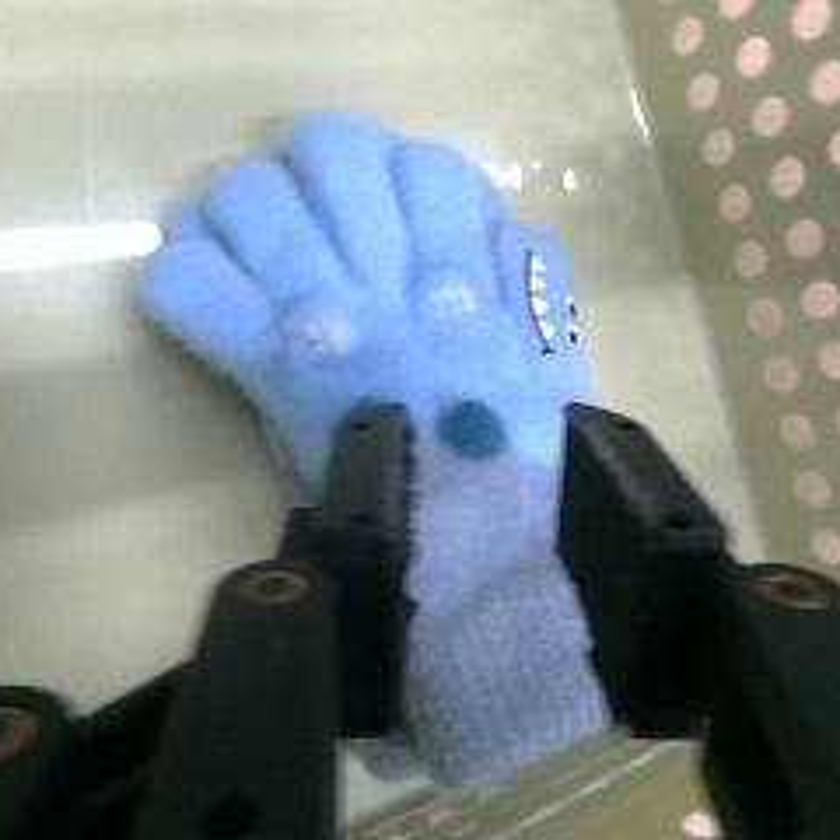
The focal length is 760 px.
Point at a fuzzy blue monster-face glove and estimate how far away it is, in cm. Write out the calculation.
Pixel: (351, 281)
Edges: (288, 147), (578, 737)
Apparent span = sqrt((578 - 288)^2 + (737 - 147)^2) = 657 px
Actual span: about 12.8 cm
Distance = focal length * actual span / apparent span = 760 * 12.8 / 657 = 14.8 cm
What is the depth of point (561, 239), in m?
0.197
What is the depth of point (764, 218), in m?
0.187
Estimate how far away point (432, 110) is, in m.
0.187
